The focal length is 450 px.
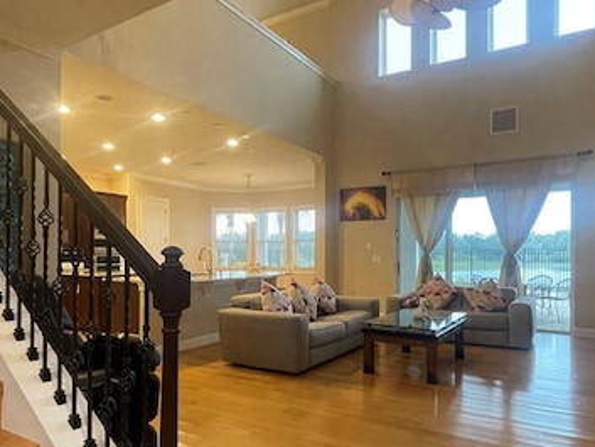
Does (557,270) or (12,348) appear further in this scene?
(557,270)

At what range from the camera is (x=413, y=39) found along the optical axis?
7.36 metres

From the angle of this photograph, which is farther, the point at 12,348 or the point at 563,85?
the point at 563,85

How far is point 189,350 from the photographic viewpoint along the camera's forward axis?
5104 millimetres

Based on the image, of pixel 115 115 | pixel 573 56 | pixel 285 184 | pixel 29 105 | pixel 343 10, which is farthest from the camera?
pixel 285 184

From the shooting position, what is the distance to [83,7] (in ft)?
10.4

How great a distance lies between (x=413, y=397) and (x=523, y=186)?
13.7 ft

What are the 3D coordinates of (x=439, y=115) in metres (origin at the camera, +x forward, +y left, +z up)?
(7.04, -2.16, 1.62)

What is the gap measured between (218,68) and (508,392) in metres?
4.34

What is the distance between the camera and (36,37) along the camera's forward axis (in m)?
3.56

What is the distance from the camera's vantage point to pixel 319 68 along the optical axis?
24.8ft

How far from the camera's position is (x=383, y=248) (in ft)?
24.0

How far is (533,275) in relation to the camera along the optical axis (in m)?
6.53

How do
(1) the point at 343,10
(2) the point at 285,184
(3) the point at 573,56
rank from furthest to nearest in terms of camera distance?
(2) the point at 285,184
(1) the point at 343,10
(3) the point at 573,56

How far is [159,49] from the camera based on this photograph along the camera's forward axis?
4498 millimetres

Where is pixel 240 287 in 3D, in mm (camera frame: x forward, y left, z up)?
(5892, 755, -857)

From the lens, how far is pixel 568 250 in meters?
6.22

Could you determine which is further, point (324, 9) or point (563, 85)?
point (324, 9)

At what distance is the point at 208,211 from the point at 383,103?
5.33m

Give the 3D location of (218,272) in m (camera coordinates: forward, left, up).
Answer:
(10.07, 1.78, -1.12)

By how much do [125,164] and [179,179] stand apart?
6.04ft

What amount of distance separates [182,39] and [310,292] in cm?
301

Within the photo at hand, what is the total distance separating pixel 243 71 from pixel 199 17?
85cm
